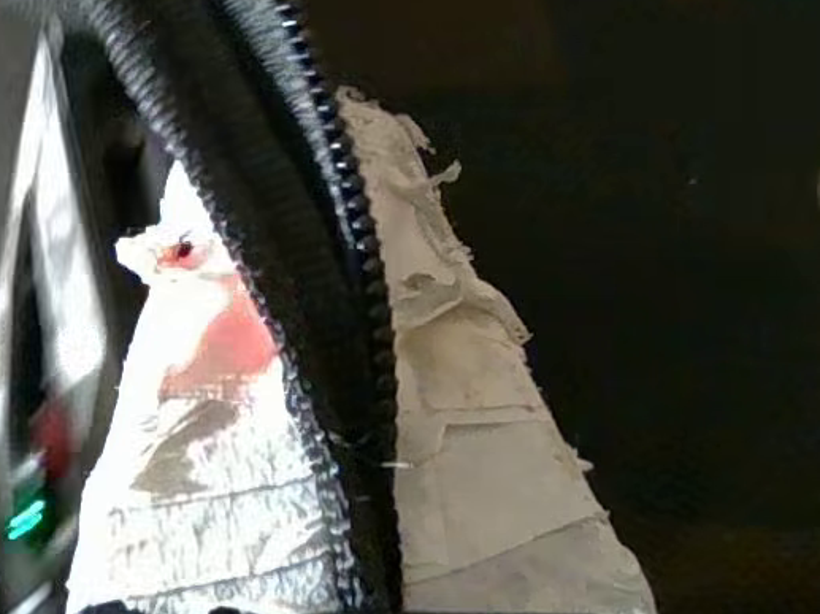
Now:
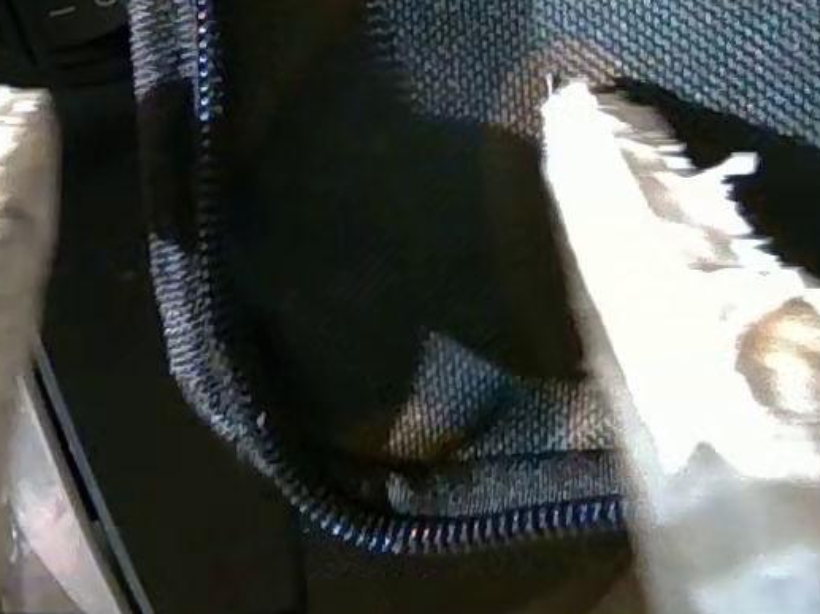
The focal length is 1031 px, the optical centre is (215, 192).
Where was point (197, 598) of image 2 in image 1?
out of view
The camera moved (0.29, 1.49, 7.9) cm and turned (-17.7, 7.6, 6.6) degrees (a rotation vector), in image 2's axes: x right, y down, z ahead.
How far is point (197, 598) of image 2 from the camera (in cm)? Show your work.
Match in image 1: out of view, so can't triangulate
Depth by eye ≈ 23.5 cm
